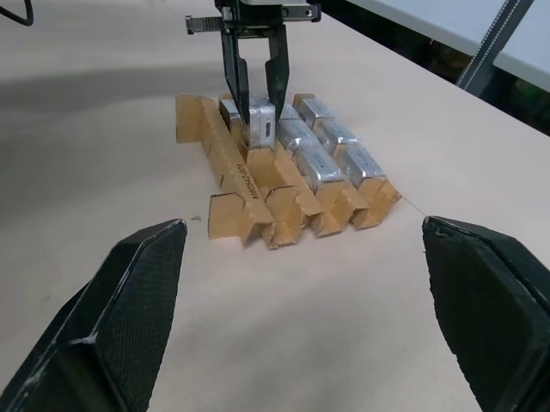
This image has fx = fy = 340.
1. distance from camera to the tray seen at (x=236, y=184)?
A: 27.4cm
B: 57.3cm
A
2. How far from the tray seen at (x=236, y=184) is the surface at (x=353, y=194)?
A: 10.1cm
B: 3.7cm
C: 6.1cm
A
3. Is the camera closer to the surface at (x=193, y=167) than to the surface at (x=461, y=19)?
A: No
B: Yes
B
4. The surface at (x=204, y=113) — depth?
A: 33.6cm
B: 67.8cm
A
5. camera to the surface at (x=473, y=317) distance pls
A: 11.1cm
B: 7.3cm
B
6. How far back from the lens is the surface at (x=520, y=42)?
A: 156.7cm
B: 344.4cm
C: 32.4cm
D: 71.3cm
D
